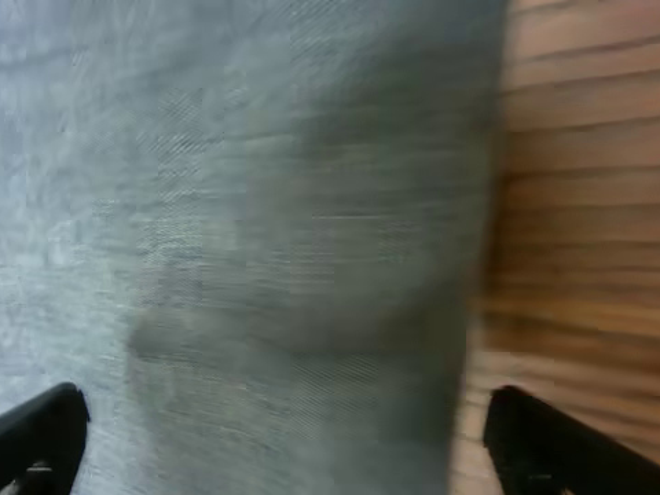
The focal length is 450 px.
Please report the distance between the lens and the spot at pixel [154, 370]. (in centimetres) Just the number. 14.2
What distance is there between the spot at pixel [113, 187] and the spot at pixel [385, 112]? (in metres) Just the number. 0.084
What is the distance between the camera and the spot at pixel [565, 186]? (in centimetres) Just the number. 10.5
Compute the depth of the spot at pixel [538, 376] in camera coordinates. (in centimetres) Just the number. 11.6
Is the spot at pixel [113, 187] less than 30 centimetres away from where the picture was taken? yes
